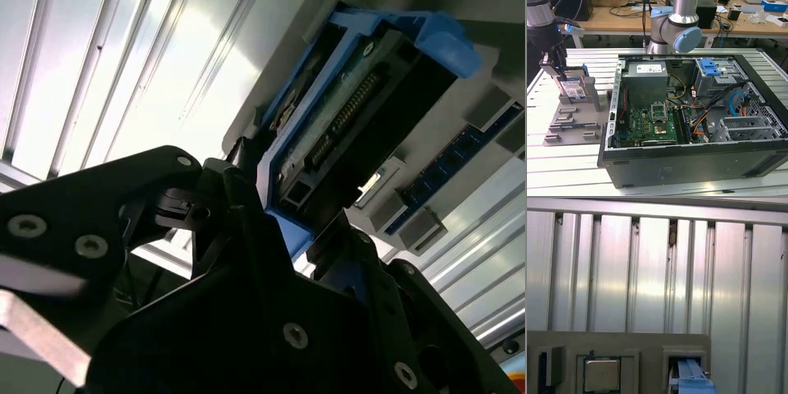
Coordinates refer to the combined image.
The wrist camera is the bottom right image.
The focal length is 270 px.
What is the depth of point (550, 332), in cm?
26.8
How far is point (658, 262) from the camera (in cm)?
28.1
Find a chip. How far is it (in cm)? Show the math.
Location: (601, 375)
Edge pixels: (602, 357), (602, 393)
Apparent span = 393 − 357 = 36 px
True span ≈ 3.4 cm
Distance = focal length × true span / apparent span = 270 × 3.4 / 36 = 25.5 cm
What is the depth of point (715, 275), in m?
0.284
